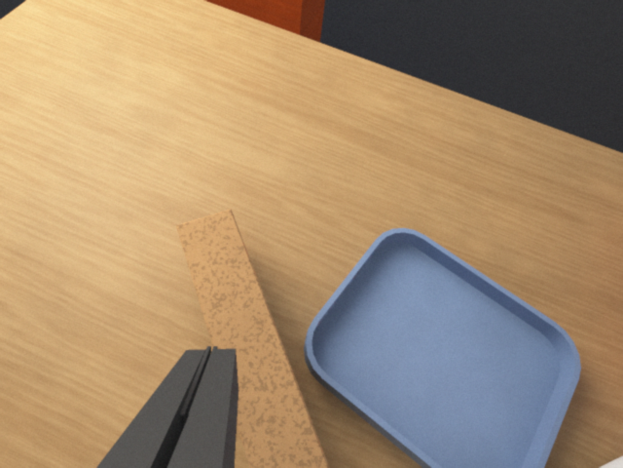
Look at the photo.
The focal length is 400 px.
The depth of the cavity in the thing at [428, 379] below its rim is 13 mm.
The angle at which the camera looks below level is 62°.
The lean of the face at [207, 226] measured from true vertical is 90°.
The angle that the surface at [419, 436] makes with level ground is 0°.
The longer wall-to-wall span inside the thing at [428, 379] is 123 mm.
